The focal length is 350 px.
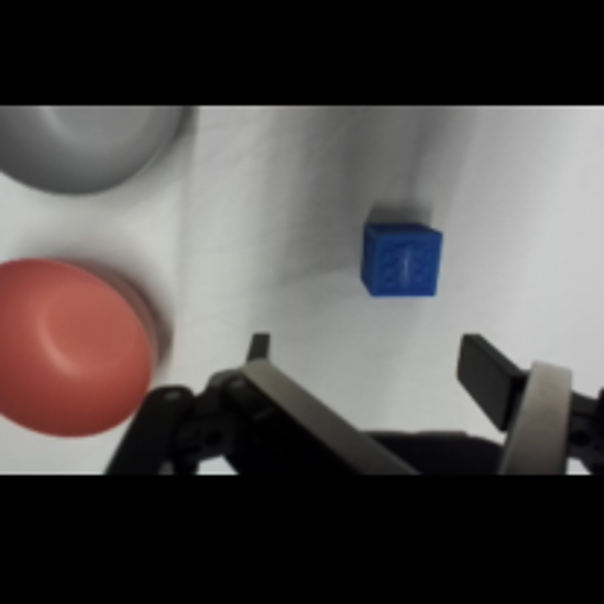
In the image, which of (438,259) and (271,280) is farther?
(271,280)

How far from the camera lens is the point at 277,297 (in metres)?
0.354

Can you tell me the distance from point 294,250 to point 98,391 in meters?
0.250

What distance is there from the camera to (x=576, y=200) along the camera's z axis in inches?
12.92

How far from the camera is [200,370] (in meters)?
0.380

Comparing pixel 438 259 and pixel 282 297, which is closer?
pixel 438 259

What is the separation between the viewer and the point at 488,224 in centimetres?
33.4

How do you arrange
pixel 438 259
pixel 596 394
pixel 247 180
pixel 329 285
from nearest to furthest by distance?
pixel 438 259
pixel 247 180
pixel 329 285
pixel 596 394

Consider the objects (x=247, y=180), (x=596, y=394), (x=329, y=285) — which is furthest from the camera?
(x=596, y=394)

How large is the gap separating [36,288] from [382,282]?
0.323 metres

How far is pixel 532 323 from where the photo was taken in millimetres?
366

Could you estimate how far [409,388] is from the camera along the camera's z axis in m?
0.388

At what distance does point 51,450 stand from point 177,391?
0.422 meters

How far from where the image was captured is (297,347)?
1.220ft

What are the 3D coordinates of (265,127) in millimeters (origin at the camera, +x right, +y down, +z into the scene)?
(-32, -153, 306)

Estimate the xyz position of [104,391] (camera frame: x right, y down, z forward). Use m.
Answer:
(-0.205, 0.093, 0.364)

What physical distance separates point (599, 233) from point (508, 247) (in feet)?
0.274

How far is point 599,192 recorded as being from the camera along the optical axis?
32.6 centimetres

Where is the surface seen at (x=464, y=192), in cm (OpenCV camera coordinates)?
(14.8, -10.1, 32.5)

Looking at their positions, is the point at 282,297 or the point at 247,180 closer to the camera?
the point at 247,180

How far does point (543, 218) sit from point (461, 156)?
0.099m

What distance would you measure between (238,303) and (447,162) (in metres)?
0.234

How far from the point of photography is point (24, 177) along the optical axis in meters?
0.264
